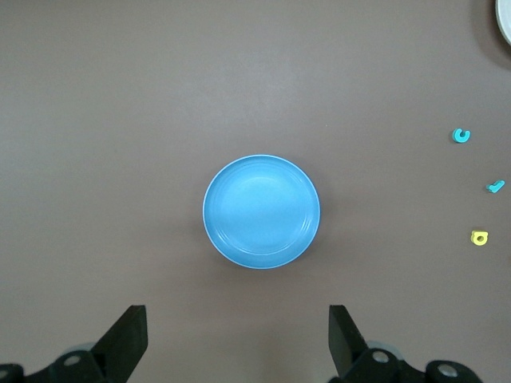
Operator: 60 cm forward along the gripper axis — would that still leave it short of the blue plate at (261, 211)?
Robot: no
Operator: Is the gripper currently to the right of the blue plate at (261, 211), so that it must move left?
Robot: no
